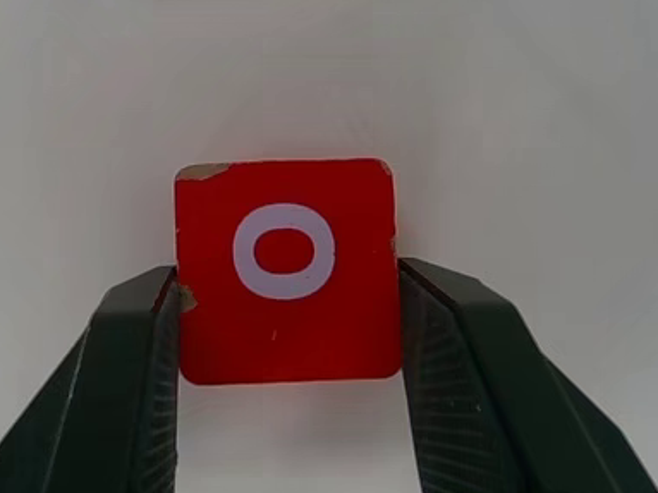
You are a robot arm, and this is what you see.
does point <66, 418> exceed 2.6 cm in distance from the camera Yep
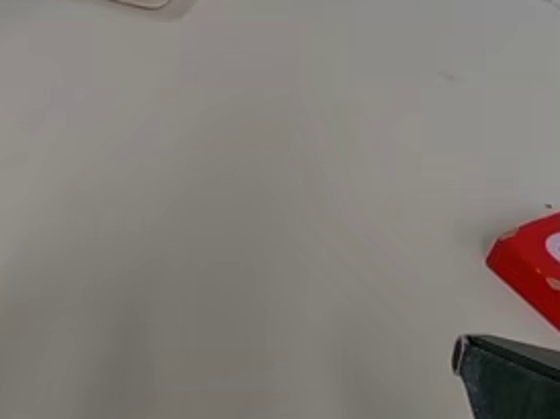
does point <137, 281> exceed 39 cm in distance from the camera Nope
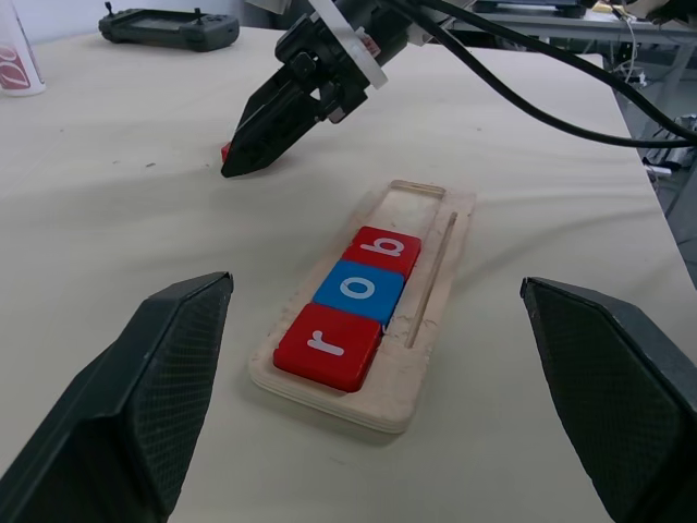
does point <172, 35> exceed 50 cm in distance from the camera Yep
